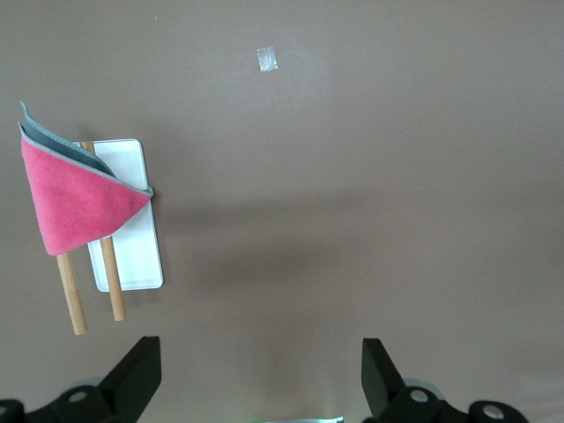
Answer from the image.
Query: Is the gripper located left or right of the white tray at (136, 246) in the camera view?
Result: right
Query: Should the robot move its gripper left or right to get away from the cloth at (83, 203)?
Result: right
